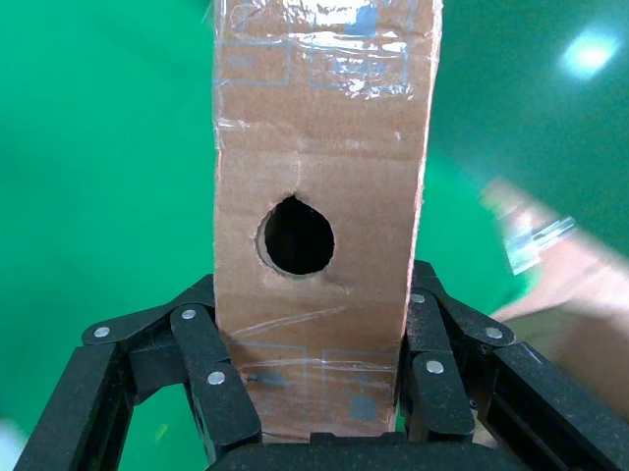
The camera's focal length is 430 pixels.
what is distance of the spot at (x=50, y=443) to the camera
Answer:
about 7.4 centimeters
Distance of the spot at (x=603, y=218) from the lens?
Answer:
about 45.1 centimeters
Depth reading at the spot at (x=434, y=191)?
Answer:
about 47.3 centimeters
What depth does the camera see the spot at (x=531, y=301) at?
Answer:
about 44.6 centimeters
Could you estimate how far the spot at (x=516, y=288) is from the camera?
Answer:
about 44.9 centimeters
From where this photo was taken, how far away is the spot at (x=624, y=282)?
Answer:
about 43.6 centimeters
